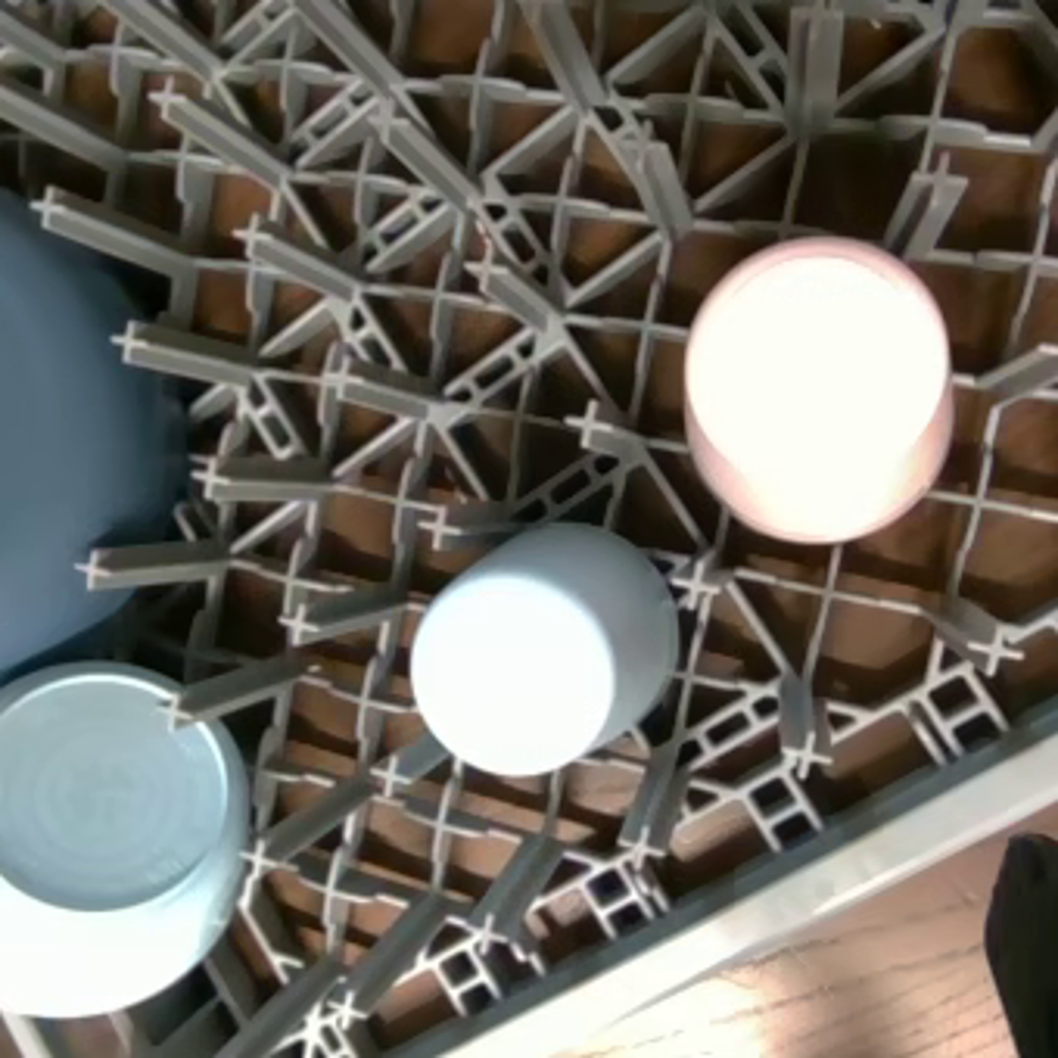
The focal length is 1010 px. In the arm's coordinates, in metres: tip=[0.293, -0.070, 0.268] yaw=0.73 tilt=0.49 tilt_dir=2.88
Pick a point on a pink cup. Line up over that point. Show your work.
Pink cup: pixel (819, 393)
Spot straight below the gripper: (693, 639)
Error right in the image ≈ 0.036 m
Error up in the image ≈ 0.069 m
Image right, in the arm's axes = (cos(yaw), sin(yaw)) = (cos(0.73), sin(0.73)) = (0.745, 0.667)
Image up, in the arm's axes = (-sin(yaw), cos(yaw)) = (-0.667, 0.745)
Move = error right × image right + error up × image up = 0.036 × (0.745, 0.667) + 0.069 × (-0.667, 0.745) = (-0.019, 0.075) m
Goal = tip + move = (0.293, -0.070) + (-0.019, 0.075) = (0.274, 0.005) m
Distance to move = √((-0.019)² + 0.075²) = 0.077 m
Lined up to begin with (within 0.02 m)? 0.077 ≥ 0.02, so no
